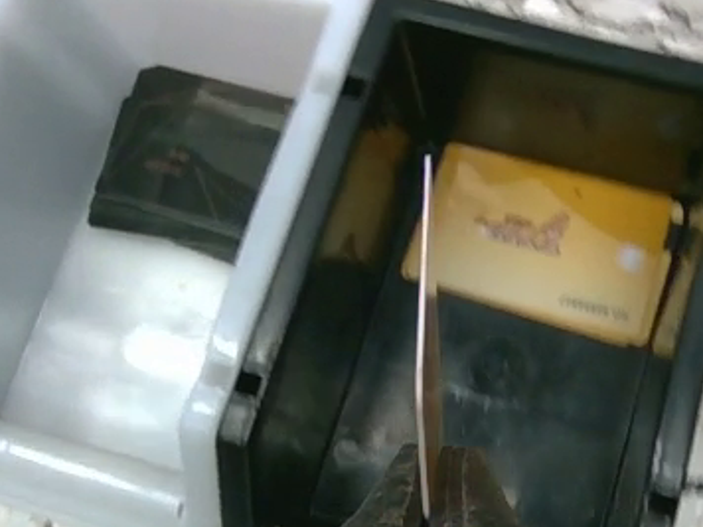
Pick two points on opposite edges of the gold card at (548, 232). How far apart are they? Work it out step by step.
Physical span ~ 5.5 cm
Edge pixels: (528, 316), (564, 170)
Span in pixels = sqrt((564 - 528)**2 + (316 - 170)**2) = 150 px
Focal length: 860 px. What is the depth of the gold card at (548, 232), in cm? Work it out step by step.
Depth = focal length * physical span / span in pixels = 860 * 5.5 / 150 = 31.5 cm
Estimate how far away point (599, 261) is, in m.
0.303
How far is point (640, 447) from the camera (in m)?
0.253
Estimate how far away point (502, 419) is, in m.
0.296
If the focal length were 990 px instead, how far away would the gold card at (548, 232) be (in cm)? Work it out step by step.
Depth = focal length * physical span / span in pixels = 990 * 5.5 / 150 = 36.3 cm
